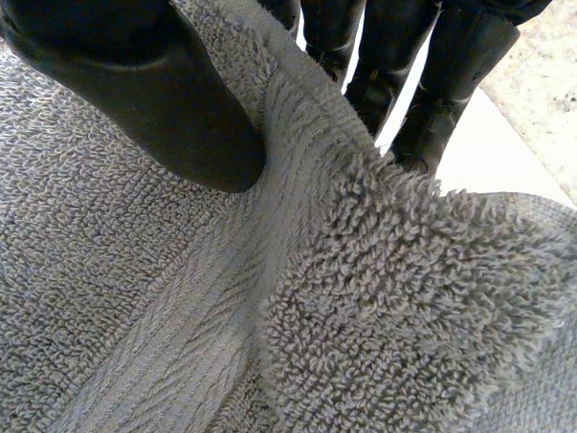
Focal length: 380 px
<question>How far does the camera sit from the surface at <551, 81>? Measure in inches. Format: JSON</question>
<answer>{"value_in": 20.8}</answer>
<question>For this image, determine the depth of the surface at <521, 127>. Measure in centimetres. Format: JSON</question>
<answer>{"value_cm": 56.7}</answer>
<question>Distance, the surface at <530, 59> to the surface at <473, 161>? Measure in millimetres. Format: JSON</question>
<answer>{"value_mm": 204}</answer>
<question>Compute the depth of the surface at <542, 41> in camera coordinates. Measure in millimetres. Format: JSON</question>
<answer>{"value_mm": 525}</answer>
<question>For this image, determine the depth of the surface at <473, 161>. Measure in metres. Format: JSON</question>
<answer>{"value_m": 0.470}</answer>
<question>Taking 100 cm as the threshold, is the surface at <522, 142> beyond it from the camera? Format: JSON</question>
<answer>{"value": false}</answer>
